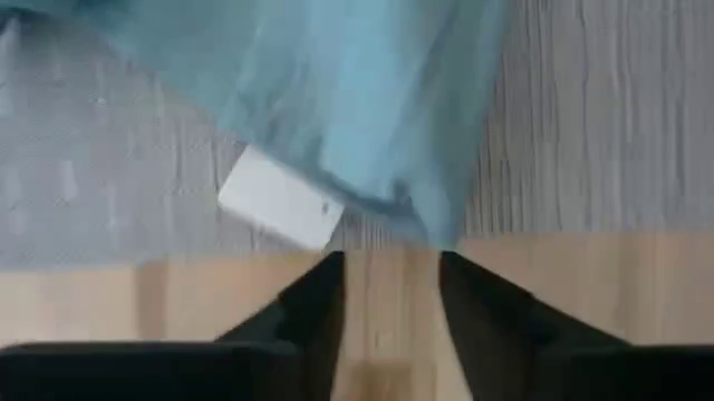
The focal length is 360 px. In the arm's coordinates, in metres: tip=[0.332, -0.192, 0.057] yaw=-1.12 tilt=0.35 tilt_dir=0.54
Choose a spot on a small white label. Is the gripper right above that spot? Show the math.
Small white label: pixel (266, 194)
Going straight down, the gripper lands at: (387, 246)
Gap right in the picture ≈ -0.054 m
Gap up in the picture ≈ 0.023 m
Picture right, in the arm's axes = (cos(yaw), sin(yaw)) = (cos(-1.12), sin(-1.12)) = (0.436, -0.900)
Picture up, in the arm's axes = (-sin(yaw), cos(yaw)) = (0.900, 0.436)
Move = gap right × picture right + gap up × picture up = -0.054 × (0.436, -0.900) + 0.023 × (0.900, 0.436) = (-0.003, 0.059) m
New position = tip + move = (0.332, -0.192) + (-0.003, 0.059) = (0.329, -0.133) m
Length of the move = √((-0.003)² + 0.059²) = 0.059 m
Lined up (within 0.02 m)? 0.059 ≥ 0.02, so no
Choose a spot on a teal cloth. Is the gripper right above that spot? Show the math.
Teal cloth: pixel (346, 82)
Going straight down, the gripper lands at: (387, 246)
Gap right in the picture ≈ -0.018 m
Gap up in the picture ≈ 0.071 m
Picture right, in the arm's axes = (cos(yaw), sin(yaw)) = (cos(-1.12), sin(-1.12)) = (0.436, -0.900)
Picture up, in the arm's axes = (-sin(yaw), cos(yaw)) = (0.900, 0.436)
Move = gap right × picture right + gap up × picture up = -0.018 × (0.436, -0.900) + 0.071 × (0.900, 0.436) = (0.056, 0.047) m
New position = tip + move = (0.332, -0.192) + (0.056, 0.047) = (0.388, -0.145) m
Length of the move = √(0.056² + 0.047²) = 0.073 m
Lined up (within 0.02 m)? 0.073 ≥ 0.02, so no
